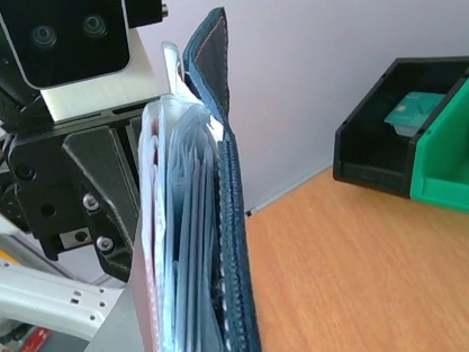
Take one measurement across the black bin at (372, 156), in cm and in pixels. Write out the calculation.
Actual span ≈ 18.7 cm
Opposite edges: (361, 185), (430, 57)
Span in pixels = √((430 - 361)² + (185 - 57)²) = 145 px
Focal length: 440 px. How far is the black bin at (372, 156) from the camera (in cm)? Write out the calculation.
Depth = focal length · actual span / span in pixels = 440 · 18.7 / 145 = 56.7 cm
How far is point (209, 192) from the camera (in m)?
0.089
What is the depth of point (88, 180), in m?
0.163
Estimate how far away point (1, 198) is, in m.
0.321
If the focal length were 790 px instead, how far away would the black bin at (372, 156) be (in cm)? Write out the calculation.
Depth = focal length · actual span / span in pixels = 790 · 18.7 / 145 = 101.9 cm
